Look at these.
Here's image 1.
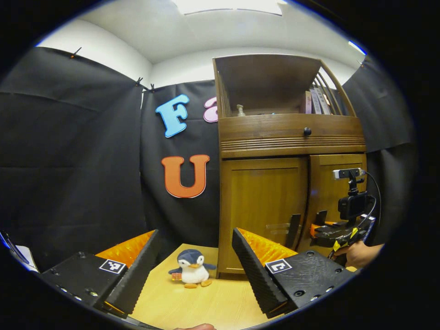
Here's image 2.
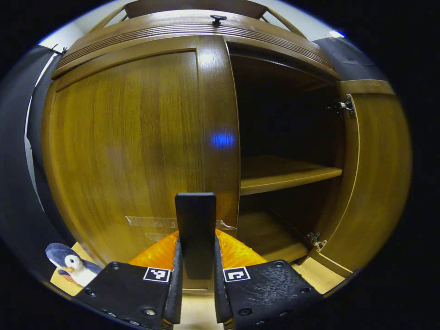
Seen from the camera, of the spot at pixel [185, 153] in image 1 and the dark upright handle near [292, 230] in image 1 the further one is the spot at pixel [185, 153] in image 1.
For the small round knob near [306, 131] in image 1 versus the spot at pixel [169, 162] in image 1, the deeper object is the spot at pixel [169, 162] in image 1.
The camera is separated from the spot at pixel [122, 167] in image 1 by 73.2 cm.
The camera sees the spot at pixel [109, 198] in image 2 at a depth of 12.2 cm.
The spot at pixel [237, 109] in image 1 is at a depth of 83.0 cm.
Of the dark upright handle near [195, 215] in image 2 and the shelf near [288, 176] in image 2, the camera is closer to the dark upright handle.
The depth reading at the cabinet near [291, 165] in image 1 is 40.5 cm.
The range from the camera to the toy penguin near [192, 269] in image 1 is 40.7 cm.
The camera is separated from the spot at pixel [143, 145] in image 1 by 91.1 cm.
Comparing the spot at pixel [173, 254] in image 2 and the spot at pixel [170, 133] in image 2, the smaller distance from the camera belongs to the spot at pixel [173, 254] in image 2.
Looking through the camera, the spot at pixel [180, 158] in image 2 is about 12.7 cm away.
